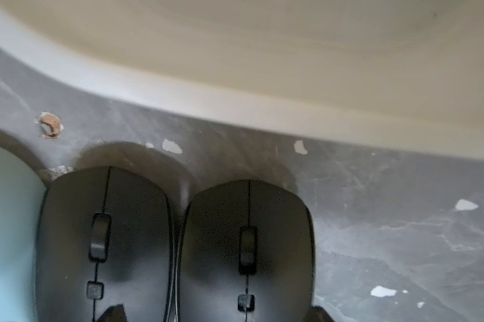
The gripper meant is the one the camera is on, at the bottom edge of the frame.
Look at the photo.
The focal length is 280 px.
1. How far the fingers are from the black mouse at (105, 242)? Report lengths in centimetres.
4.5 centimetres.
